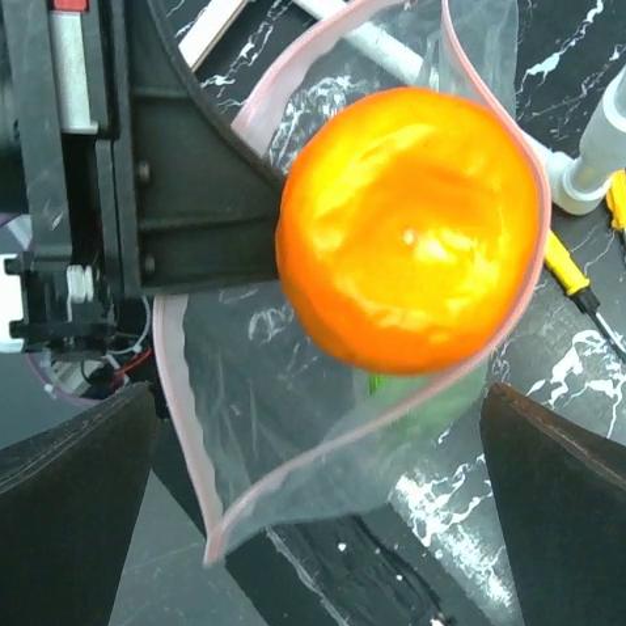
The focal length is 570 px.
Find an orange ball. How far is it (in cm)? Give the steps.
Position in the image: (410, 225)
Edges: (358, 367), (453, 95)
Apparent size = √((453 − 358)² + (367 − 95)²) = 288 px
Physical size ≈ 7.8 cm
Distance from the camera = focal length × physical size ÷ apparent size = 570 × 7.8 ÷ 288 = 15.4 cm
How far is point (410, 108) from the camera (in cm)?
14.9
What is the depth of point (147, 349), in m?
0.53
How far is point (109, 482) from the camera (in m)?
0.12
